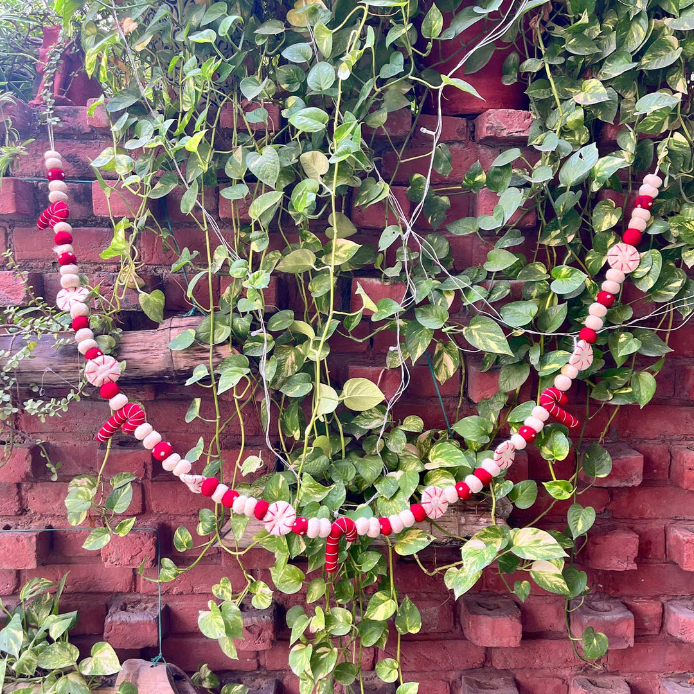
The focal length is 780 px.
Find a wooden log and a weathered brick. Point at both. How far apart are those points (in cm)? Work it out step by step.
Wooden log: at (442, 533), depth ≈ 129.8 cm
Weathered brick: at (605, 621), depth ≈ 139.2 cm
Offset in the image plane ≈ 35.2 cm
Depth offset = 139.2 - 129.8 = 9.4 cm
Total distance = √(offset in the image plane² + depth offset²) = √(35.2² + 9.4²) = 36.4 cm
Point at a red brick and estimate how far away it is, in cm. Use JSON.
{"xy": [86, 578], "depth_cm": 144.0}
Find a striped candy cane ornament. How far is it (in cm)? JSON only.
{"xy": [335, 540], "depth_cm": 123.4}
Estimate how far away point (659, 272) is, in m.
1.28
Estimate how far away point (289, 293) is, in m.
1.42
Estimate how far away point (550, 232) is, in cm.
132.4
